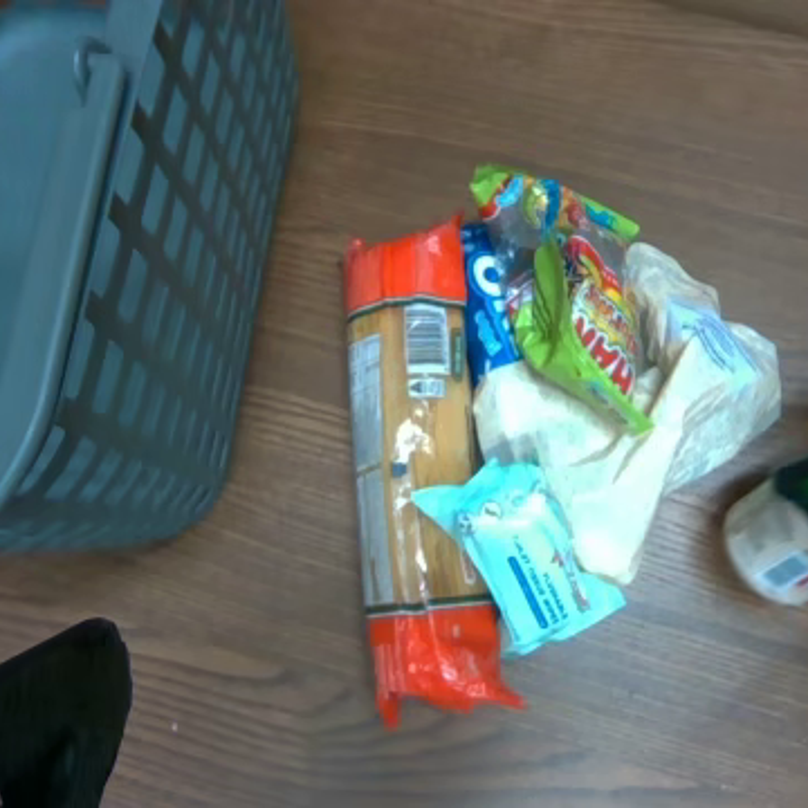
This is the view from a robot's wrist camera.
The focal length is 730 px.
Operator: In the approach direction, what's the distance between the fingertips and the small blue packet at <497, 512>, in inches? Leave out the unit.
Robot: 10.1
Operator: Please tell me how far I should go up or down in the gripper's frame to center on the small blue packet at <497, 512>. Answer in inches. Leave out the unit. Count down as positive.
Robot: 6.0
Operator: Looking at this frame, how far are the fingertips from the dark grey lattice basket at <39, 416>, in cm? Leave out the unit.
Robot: 18.5
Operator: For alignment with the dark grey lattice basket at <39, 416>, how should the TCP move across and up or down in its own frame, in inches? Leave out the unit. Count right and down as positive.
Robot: [-5.4, 1.0]
